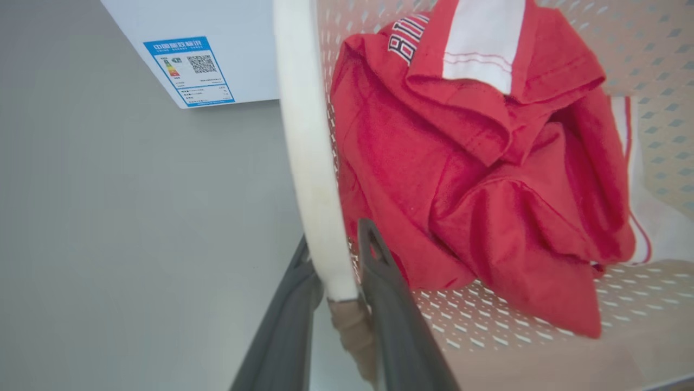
The point at 466,168 has a depth from the camera of 151 mm.
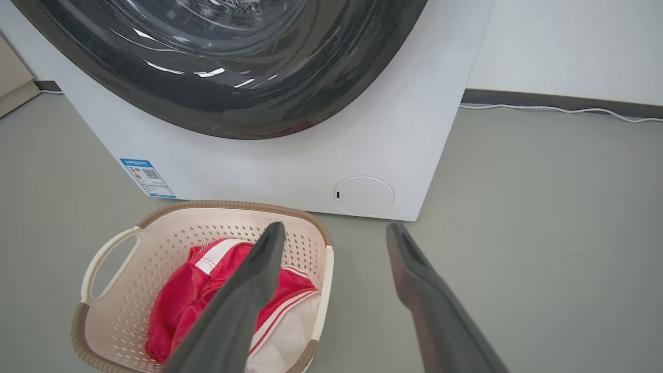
The basket @ 171,227 has a depth from the camera of 394 mm.
